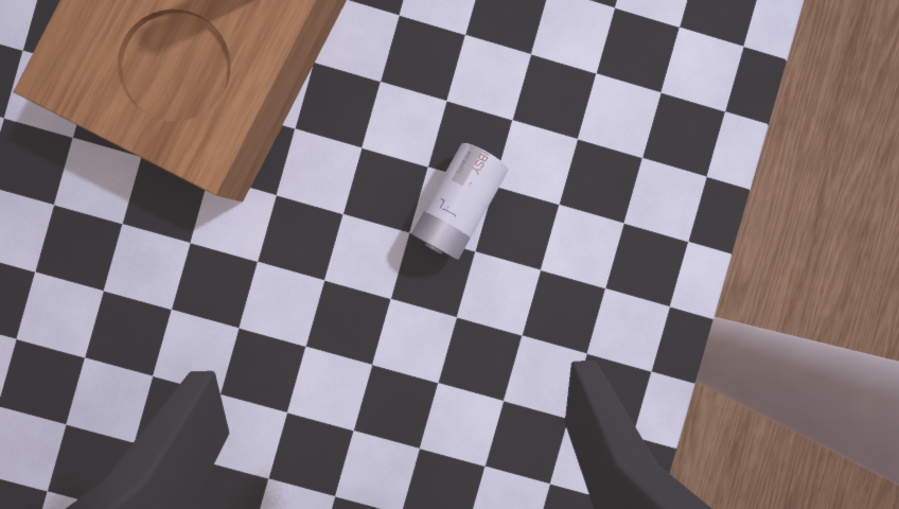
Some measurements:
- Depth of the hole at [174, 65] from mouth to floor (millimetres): 4
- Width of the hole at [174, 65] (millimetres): 49
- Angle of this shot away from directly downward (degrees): 2
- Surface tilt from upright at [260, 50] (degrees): 90
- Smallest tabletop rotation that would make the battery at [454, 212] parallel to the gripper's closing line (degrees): 60
